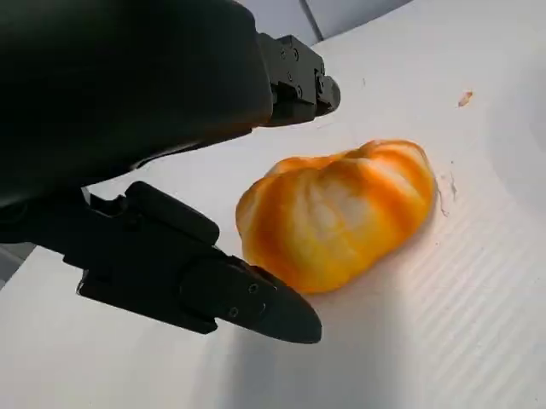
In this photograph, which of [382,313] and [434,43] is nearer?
[382,313]

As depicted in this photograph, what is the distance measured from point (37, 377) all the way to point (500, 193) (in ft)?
1.170

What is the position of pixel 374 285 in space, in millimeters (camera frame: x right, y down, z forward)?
(49, 40, 169)

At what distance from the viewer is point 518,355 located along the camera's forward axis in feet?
0.388

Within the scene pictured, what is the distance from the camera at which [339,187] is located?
0.501 ft

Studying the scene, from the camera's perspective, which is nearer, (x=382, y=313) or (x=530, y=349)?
(x=530, y=349)

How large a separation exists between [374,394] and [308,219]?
0.250 feet

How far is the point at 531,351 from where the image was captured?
11.7 centimetres

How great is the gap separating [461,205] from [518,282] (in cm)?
5.0

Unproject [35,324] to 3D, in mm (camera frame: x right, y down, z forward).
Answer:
(-248, 122, 341)

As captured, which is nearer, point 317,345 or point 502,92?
point 317,345

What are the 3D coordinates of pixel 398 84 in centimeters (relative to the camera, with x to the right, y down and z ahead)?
(10.6, -10.7, 29.4)

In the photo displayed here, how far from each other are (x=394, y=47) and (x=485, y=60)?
0.392 feet

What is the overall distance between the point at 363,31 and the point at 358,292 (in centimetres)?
38.9

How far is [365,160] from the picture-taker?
160 mm

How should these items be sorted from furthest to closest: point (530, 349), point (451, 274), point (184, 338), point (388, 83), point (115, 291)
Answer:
point (388, 83), point (184, 338), point (451, 274), point (530, 349), point (115, 291)

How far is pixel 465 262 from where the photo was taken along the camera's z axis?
152mm

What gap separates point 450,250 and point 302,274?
7.3 centimetres

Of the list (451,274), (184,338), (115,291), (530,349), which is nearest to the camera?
(115,291)

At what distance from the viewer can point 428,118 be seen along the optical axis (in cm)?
24.0

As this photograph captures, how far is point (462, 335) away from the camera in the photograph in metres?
0.132

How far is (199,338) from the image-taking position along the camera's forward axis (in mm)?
207

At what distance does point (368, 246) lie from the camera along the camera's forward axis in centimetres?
15.4
